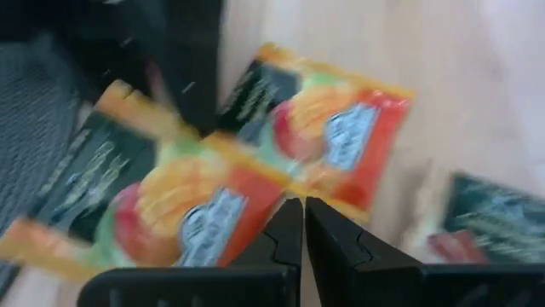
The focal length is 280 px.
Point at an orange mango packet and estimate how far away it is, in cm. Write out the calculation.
Position in the image: (315, 116)
Edges: (231, 97), (387, 156)
Size in pixels = √((387 - 231)² + (156 - 97)²) = 167 px
Real size ≈ 7.3 cm
Depth = focal length × real size / size in pixels = 280 × 7.3 / 167 = 12.2 cm
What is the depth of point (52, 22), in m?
0.10
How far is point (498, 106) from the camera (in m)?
0.12
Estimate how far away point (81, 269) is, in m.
0.10
